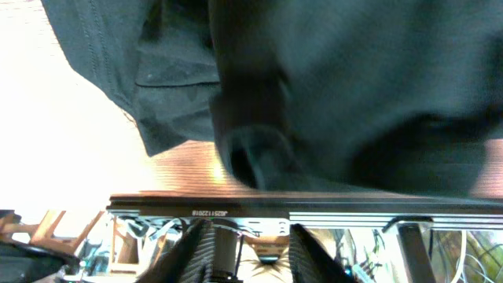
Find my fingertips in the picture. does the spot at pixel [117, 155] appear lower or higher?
The spot at pixel [117, 155] is higher in the picture.
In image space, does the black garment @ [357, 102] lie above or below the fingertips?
The black garment @ [357, 102] appears above the fingertips in the shot.
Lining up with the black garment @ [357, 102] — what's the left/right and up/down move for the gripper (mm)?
It needs 69 millimetres to the right and 22 millimetres up.
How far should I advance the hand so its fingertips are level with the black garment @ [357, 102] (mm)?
Approx. 91 millimetres.
